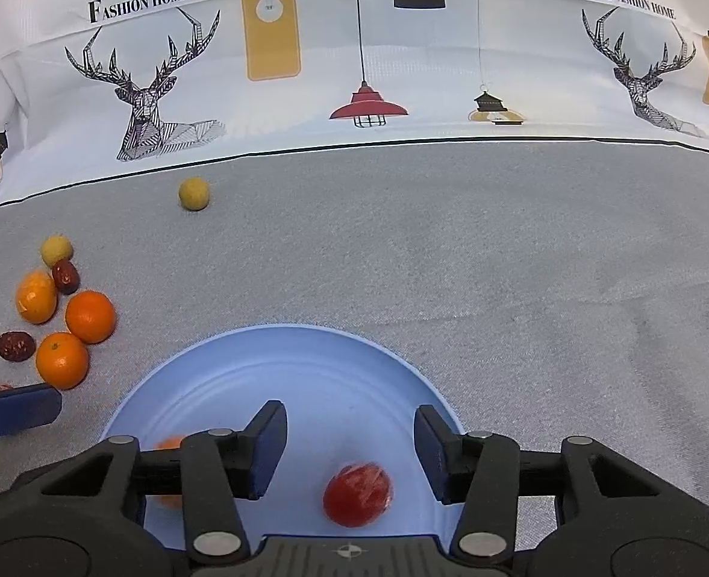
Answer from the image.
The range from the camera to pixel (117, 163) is 425 mm.
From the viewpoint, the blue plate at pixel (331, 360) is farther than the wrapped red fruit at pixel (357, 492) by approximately 61 mm.
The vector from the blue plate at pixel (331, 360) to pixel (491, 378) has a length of 95 mm.
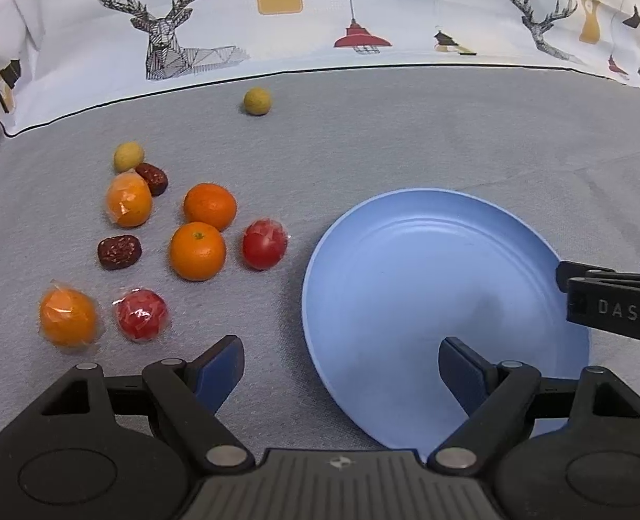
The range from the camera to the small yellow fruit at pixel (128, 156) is 285 mm.
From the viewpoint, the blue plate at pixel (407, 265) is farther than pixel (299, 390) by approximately 50 mm.
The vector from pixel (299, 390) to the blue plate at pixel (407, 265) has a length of 114 mm.
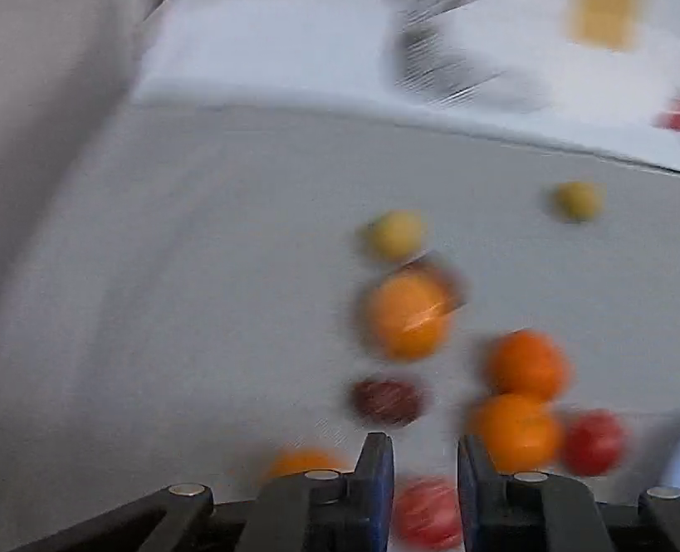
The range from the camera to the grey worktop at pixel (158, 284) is 294 mm.
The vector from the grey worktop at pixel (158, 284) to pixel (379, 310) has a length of 109 mm.
